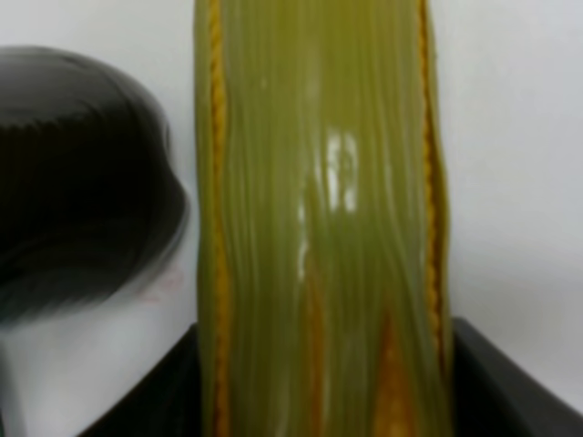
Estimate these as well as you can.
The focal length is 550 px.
Q1. how far away is the spot at pixel [548, 47] from the camera in this shot
Report lengths in m.
A1. around 0.121m

Q2. Where along the depth axis is the spot at pixel [553, 70], counting from the camera (m)?
A2. around 0.122m

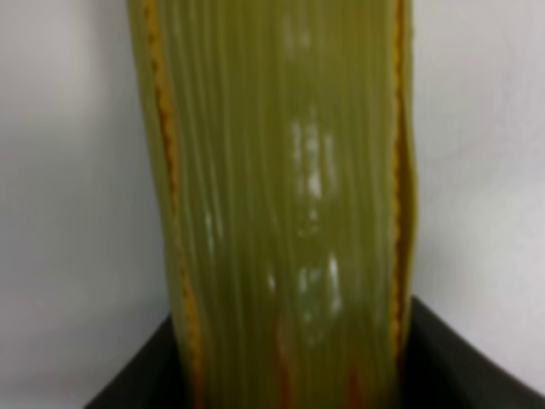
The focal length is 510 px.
Q3. how far away is the green husk seen at [281, 188] from the camera in this shot
Report lengths in m.
A3. around 0.075m

Q4. Where along the depth axis is the spot at pixel [490, 146], counting from the camera (m)?
A4. around 0.108m

